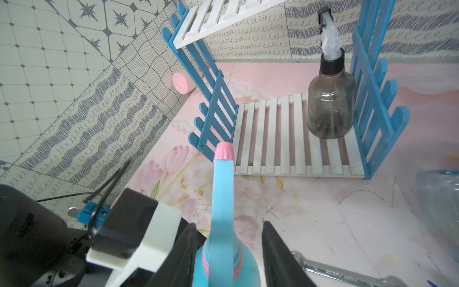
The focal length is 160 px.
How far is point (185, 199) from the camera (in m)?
0.441
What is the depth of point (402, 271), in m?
0.225
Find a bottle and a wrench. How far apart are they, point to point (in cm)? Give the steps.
Bottle: at (332, 87), depth ≈ 25.5 cm
Wrench: at (349, 277), depth ≈ 24.3 cm
Offset across the image ≈ 27.3 cm
Depth offset = 25.5 - 24.3 = 1.2 cm
Straight-line distance = √(offset across the image² + depth offset²) = √(27.3² + 1.2²) = 27.3 cm
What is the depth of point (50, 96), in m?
0.431
